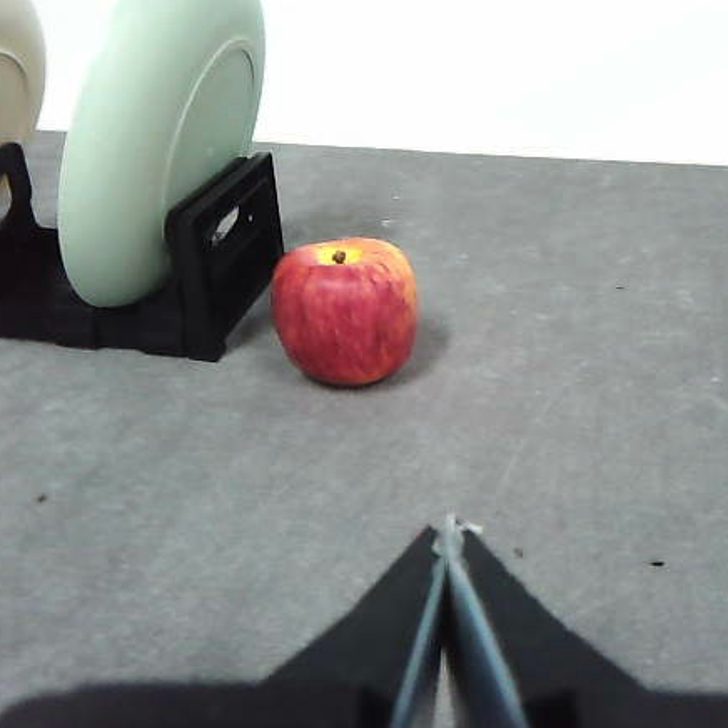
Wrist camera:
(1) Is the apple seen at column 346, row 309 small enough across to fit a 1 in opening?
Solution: no
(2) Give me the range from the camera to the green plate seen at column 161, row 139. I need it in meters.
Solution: About 0.332 m from the camera.
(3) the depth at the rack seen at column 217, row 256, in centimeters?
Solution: 39.7 cm from the camera.
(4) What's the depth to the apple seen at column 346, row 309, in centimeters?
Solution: About 34.5 cm.
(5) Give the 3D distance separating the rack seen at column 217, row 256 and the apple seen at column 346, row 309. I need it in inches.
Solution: Somewhere around 3.8 in.
